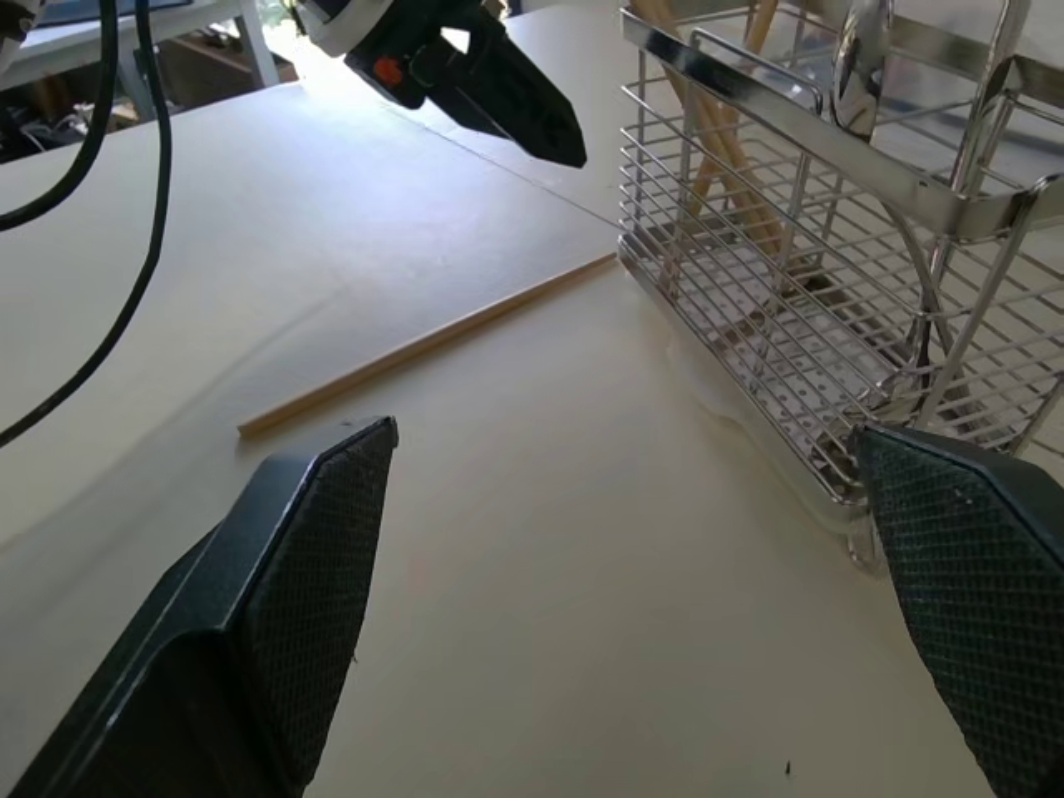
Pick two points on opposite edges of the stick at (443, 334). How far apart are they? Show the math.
Real size ≈ 23.6 cm
Edge pixels: (242, 433), (612, 253)
Size in the image = sqrt((612 - 242)^2 + (433 - 253)^2) = 411 px
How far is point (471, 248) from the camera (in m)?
0.43
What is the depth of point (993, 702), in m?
0.07
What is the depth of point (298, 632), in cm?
6.6
